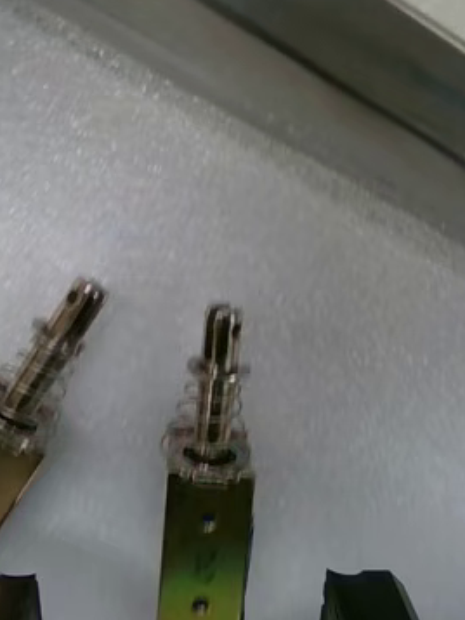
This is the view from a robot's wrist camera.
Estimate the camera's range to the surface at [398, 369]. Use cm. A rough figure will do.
12 cm
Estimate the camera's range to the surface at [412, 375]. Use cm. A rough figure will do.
12 cm
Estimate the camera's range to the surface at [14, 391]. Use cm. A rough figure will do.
10 cm
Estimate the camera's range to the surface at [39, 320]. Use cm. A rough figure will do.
11 cm
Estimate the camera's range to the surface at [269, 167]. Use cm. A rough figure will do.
11 cm
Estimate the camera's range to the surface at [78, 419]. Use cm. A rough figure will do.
11 cm
